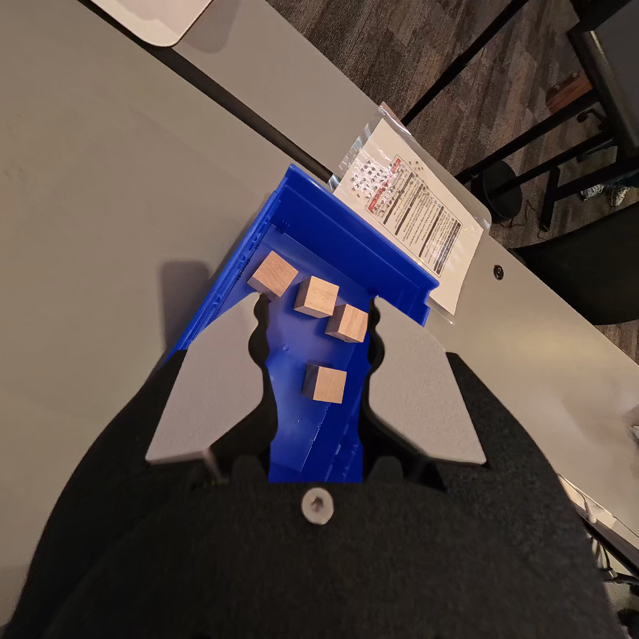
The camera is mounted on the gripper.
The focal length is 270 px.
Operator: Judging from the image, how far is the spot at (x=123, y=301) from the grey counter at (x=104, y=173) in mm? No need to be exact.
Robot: Around 134 millimetres
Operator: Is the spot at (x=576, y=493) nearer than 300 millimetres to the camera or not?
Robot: No
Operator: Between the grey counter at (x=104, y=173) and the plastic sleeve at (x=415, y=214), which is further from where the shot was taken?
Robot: The plastic sleeve
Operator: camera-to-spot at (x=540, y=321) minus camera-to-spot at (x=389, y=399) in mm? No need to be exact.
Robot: Around 552 millimetres
